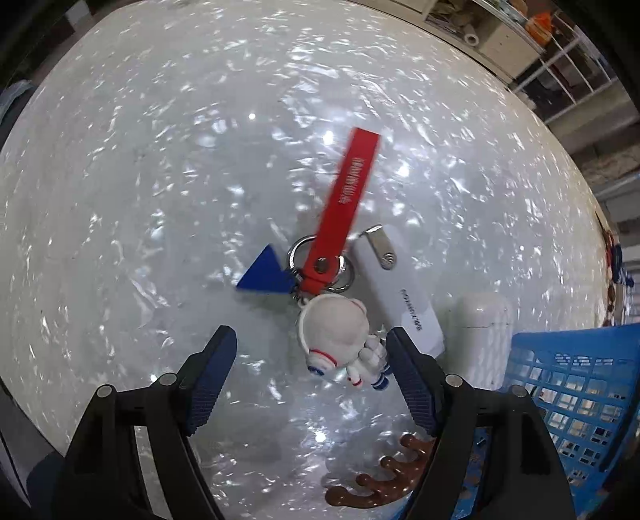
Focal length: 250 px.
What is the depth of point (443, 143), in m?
0.155
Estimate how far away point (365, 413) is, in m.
0.129
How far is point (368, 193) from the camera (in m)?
0.141
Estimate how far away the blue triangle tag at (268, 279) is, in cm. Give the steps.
True size ≈ 2.4 cm
Opposite edges: (250, 265), (288, 294)
Size in the image = √((288 − 250)² + (294 − 265)²) = 48 px
Distance = focal length × true size ÷ size in the image = 250 × 2.4 ÷ 48 = 12.5 cm
